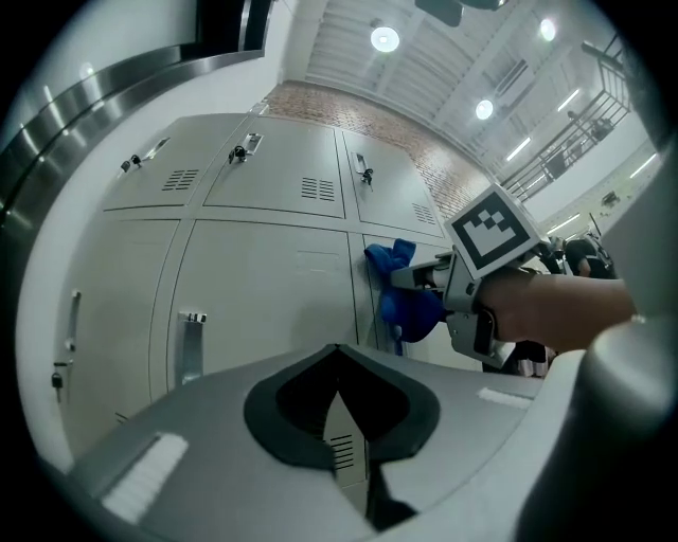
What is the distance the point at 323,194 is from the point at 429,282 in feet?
0.83

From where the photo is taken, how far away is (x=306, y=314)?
0.686 feet

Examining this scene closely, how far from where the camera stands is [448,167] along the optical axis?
222.5 cm

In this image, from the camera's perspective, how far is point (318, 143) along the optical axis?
0.38 metres

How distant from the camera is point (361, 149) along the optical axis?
1.445 ft

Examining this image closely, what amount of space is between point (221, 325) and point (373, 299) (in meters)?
0.22

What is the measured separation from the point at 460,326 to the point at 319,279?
0.619ft

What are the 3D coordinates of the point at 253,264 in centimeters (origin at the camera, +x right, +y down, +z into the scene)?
(-12.1, -0.7, 21.1)

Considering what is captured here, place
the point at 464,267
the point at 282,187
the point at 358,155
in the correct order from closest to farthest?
1. the point at 464,267
2. the point at 282,187
3. the point at 358,155

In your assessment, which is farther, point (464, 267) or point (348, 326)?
point (348, 326)

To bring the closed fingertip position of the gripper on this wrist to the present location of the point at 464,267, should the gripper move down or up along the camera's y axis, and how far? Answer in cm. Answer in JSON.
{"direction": "up", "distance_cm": 5.5}

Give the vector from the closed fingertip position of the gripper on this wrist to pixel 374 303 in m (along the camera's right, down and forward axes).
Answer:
(0.048, 0.001, 0.138)

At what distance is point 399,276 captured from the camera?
218 mm

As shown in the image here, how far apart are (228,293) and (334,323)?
149mm

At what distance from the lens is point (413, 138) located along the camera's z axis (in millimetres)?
2305

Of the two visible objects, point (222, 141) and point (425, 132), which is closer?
point (222, 141)

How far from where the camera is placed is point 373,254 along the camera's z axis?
0.25 metres

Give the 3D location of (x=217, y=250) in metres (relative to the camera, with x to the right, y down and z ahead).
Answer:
(-0.177, -0.028, 0.200)

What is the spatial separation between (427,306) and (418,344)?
0.09m

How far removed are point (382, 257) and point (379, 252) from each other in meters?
0.01

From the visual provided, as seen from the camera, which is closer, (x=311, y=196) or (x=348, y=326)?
(x=348, y=326)

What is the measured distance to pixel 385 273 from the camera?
244mm

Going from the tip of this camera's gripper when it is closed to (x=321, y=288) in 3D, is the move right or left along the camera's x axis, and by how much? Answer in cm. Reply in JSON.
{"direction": "left", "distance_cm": 3.4}

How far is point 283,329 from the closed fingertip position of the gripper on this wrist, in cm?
11.8

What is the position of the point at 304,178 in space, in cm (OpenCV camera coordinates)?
(-7.3, -19.2, 30.7)

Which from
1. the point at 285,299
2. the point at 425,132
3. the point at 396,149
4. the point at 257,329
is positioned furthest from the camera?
the point at 425,132

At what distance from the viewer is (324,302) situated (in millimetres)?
224
